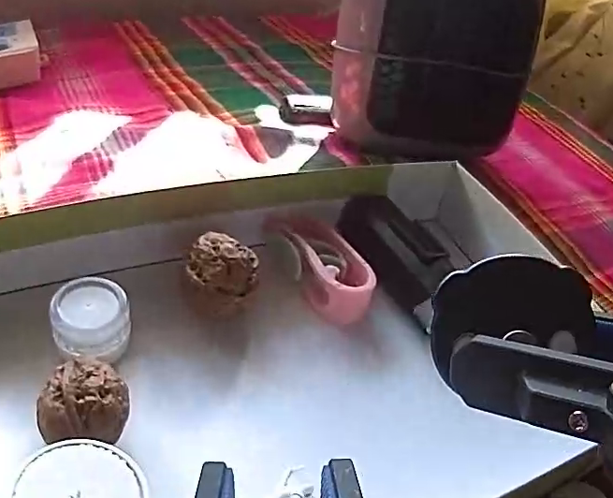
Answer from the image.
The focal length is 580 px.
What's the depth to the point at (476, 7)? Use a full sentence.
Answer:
The point at (476, 7) has a depth from the camera of 281 mm.
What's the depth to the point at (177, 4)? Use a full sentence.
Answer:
The point at (177, 4) has a depth from the camera of 510 mm.
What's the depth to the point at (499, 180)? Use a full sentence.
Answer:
The point at (499, 180) has a depth from the camera of 343 mm.
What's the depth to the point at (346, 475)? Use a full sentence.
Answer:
The point at (346, 475) has a depth from the camera of 108 mm.
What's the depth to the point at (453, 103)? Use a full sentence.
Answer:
The point at (453, 103) has a depth from the camera of 312 mm.
